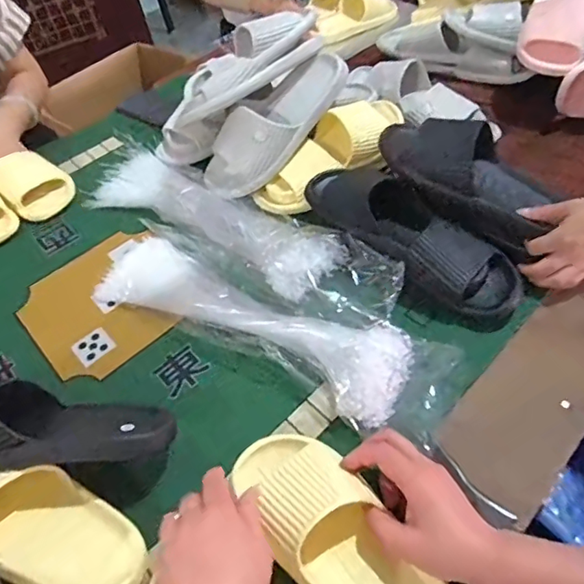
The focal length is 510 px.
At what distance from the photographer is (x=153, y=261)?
0.739 m

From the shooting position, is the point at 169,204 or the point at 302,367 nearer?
the point at 302,367

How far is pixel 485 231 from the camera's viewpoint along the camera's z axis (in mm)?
636

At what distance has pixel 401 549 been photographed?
447mm

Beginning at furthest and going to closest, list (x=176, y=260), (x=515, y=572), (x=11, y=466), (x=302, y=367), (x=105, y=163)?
(x=105, y=163) > (x=176, y=260) > (x=302, y=367) > (x=11, y=466) > (x=515, y=572)

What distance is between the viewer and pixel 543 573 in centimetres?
42.6

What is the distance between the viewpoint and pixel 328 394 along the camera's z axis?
0.584 metres

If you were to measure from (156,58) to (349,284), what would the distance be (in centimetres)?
117.8

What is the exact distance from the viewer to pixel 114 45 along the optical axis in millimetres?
2376

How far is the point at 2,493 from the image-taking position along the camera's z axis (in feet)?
1.594

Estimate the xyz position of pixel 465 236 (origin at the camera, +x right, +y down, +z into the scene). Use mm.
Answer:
(221, -72, 641)

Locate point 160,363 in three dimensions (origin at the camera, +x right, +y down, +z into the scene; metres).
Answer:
(-0.161, 0.084, 0.655)

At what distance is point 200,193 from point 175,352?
0.261 m

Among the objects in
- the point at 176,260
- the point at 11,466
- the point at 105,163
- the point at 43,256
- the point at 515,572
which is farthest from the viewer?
the point at 105,163

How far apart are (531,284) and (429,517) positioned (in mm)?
319

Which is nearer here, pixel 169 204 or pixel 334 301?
pixel 334 301

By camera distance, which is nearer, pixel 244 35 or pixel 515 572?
pixel 515 572

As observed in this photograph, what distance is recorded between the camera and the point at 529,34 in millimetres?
821

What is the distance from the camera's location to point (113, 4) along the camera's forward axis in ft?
7.507

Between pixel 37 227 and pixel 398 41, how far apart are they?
787mm

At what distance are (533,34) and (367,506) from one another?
789 mm

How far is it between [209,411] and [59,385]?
19.2 centimetres

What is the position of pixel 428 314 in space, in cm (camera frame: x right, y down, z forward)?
(17.0, 2.5, 63.8)
